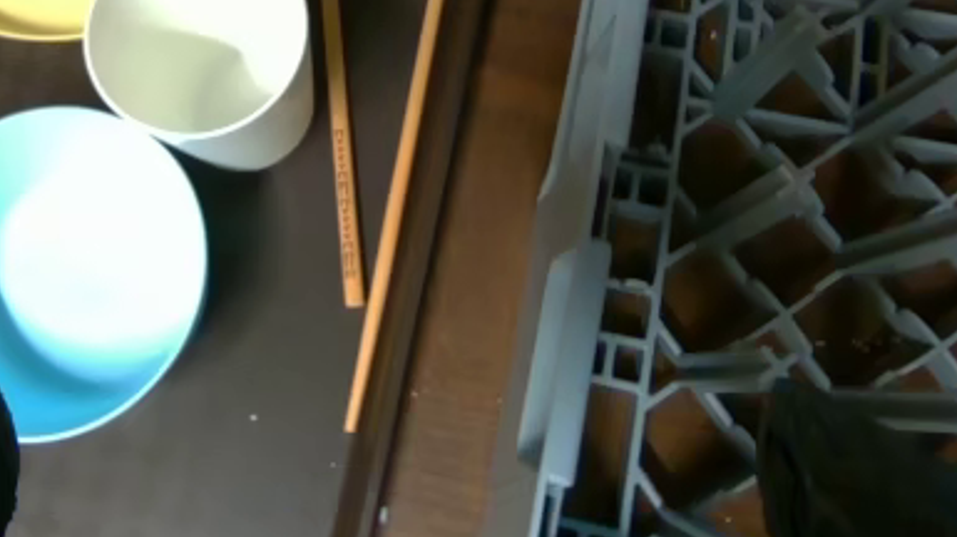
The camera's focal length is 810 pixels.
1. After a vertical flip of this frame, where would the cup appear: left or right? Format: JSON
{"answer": "left"}
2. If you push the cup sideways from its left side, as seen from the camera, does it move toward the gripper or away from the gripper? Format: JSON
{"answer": "toward the gripper"}
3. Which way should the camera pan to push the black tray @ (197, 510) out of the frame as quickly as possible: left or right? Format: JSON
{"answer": "right"}
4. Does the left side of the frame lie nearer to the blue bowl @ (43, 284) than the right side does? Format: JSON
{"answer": "yes"}
